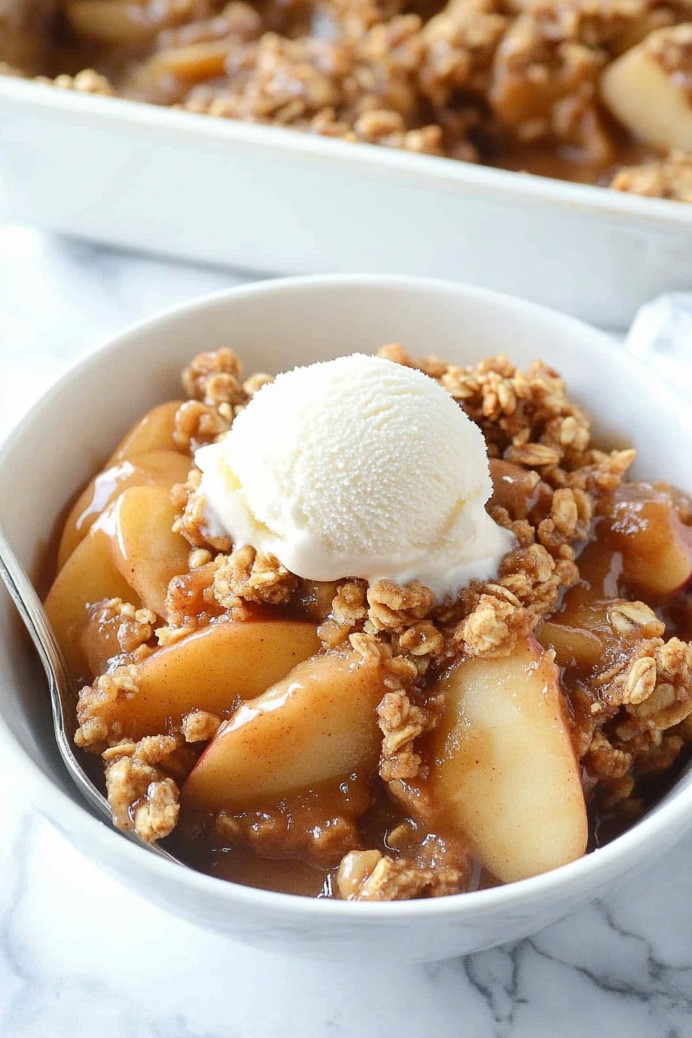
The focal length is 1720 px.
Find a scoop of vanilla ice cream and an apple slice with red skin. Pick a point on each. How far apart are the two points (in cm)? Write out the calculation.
Scoop of vanilla ice cream: at (357, 478), depth ≈ 33.6 cm
Apple slice with red skin: at (507, 765), depth ≈ 32.2 cm
Offset across the image ≈ 6.1 cm
Depth offset = 33.6 - 32.2 = 1.4 cm
Total distance = √(offset across the image² + depth offset²) = √(6.1² + 1.4²) = 6.3 cm
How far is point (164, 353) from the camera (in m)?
0.395
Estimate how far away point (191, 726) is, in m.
0.331
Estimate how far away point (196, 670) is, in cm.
33.4
